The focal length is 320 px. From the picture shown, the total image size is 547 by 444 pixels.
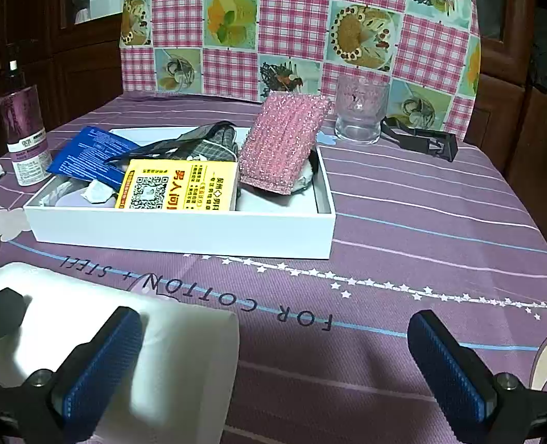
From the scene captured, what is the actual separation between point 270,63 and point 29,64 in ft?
2.792

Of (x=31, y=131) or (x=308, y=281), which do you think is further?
(x=31, y=131)

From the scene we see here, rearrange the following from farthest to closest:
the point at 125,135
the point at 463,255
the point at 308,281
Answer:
the point at 125,135 > the point at 463,255 > the point at 308,281

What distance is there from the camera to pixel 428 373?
82mm

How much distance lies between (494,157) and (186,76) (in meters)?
0.668

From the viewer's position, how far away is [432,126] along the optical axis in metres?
0.531

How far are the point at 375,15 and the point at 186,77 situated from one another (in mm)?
408

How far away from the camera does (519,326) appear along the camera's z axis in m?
0.177

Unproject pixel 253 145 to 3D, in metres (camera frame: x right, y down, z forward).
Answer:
(-0.020, -0.074, 0.298)

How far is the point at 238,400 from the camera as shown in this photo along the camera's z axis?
0.479 ft

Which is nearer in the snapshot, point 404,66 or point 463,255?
point 463,255

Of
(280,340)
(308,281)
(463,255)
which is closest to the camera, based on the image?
(280,340)

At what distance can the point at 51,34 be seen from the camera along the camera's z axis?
645mm

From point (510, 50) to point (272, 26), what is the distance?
45.2 cm

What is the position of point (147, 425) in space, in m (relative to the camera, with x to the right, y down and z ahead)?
(-0.045, 0.073, 0.090)

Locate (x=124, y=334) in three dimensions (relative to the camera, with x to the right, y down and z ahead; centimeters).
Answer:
(-4.8, 3.7, 9.0)

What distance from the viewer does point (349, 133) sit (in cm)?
45.8

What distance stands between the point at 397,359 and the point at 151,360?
0.139m

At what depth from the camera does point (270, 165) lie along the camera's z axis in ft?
0.919

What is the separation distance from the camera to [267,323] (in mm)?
190

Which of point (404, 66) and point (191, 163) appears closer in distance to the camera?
point (191, 163)

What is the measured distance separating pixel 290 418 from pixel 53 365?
11.4cm

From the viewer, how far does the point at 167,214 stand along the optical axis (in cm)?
21.8
